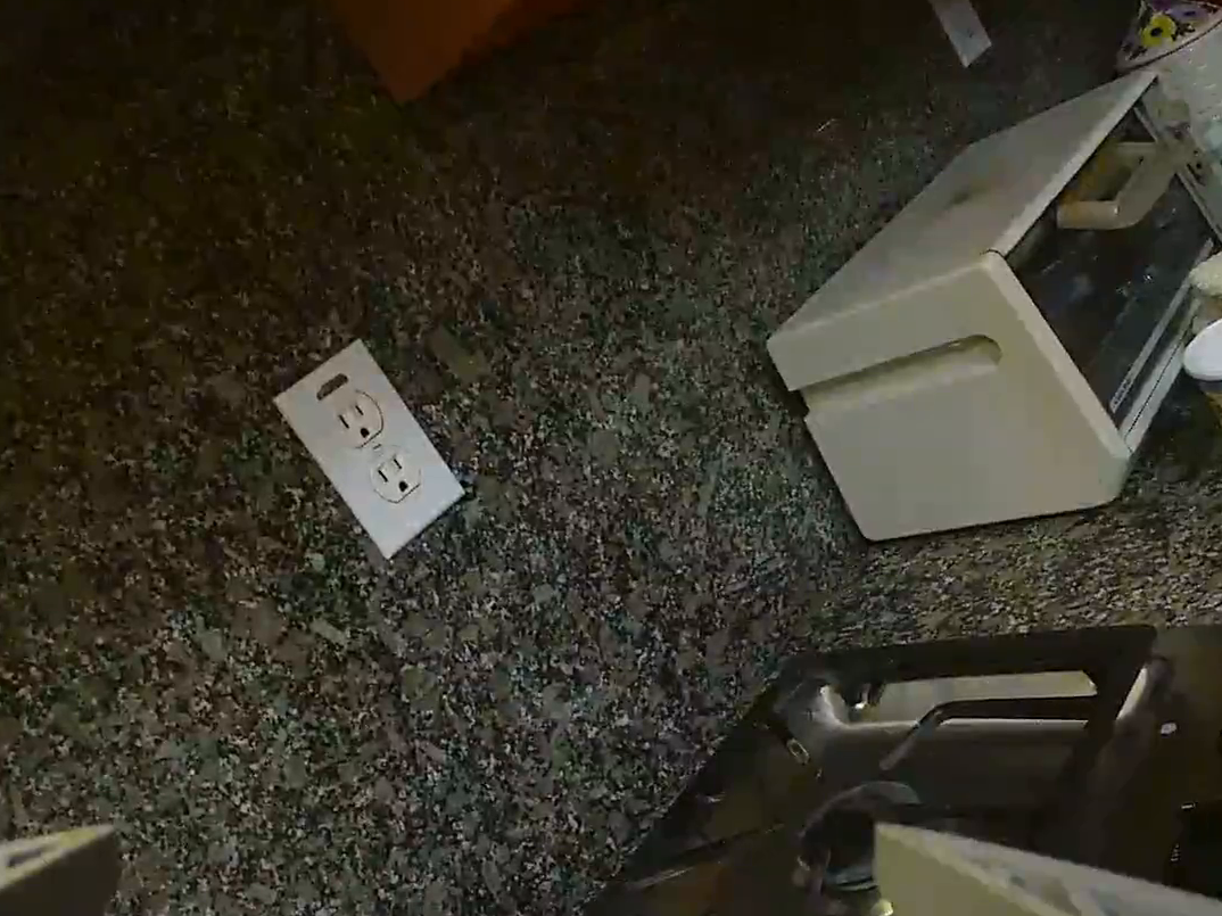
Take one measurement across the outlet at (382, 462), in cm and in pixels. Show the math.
Actual size ~ 11.1 cm
Edges: (315, 368), (426, 523)
Size in pixels = sqrt((426 - 315)**2 + (523 - 368)**2) = 191 px
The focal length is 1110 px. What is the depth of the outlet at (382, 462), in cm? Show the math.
Depth = focal length * actual size / size in pixels = 1110 * 11.1 / 191 = 64.5 cm
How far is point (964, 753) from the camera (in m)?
0.563
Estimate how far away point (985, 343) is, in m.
0.687
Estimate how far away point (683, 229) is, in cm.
80.2
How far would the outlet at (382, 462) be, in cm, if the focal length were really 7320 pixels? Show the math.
Depth = focal length * actual size / size in pixels = 7320 * 11.1 / 191 = 425.4 cm
